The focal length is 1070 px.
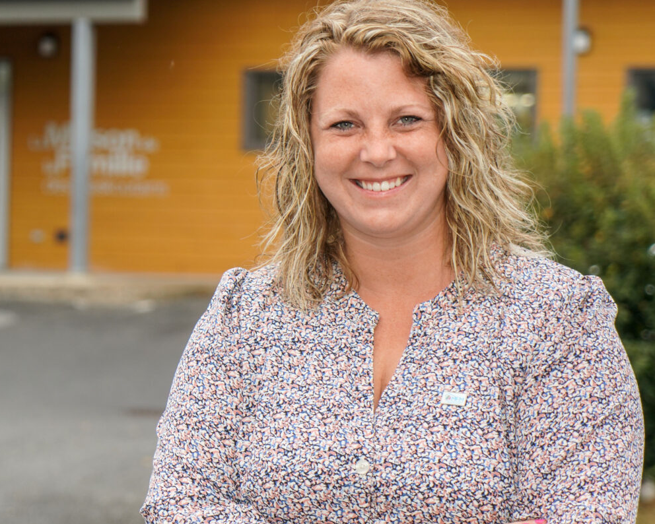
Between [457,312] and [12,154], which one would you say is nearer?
[457,312]

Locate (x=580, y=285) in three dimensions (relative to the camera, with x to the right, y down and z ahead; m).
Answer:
(0.47, 0.04, 2.02)

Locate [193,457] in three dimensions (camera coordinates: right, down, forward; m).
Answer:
(-0.25, 0.37, 2.01)

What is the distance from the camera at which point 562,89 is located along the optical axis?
12.7m

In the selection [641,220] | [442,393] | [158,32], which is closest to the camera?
[442,393]

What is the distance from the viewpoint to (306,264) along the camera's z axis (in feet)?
7.04

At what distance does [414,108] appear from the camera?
1996 millimetres

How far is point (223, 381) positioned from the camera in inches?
80.8

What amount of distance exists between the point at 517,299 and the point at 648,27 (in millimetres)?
11926

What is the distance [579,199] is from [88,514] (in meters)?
2.77

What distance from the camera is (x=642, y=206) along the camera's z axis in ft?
15.5

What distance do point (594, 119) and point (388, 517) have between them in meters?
3.79

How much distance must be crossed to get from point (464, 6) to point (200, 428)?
39.3ft

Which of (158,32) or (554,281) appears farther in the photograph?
(158,32)

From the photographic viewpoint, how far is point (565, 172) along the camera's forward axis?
5111 mm

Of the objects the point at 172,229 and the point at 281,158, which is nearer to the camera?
the point at 281,158

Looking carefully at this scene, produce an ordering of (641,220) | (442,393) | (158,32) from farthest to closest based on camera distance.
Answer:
(158,32)
(641,220)
(442,393)

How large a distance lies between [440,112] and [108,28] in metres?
13.0

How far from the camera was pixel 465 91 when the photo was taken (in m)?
2.01

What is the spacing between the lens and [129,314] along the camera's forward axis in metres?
11.5

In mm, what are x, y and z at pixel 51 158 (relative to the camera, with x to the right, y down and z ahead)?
(-3797, -1428, 14563)

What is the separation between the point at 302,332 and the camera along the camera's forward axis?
2.08 m

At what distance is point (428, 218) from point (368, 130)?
0.73 ft
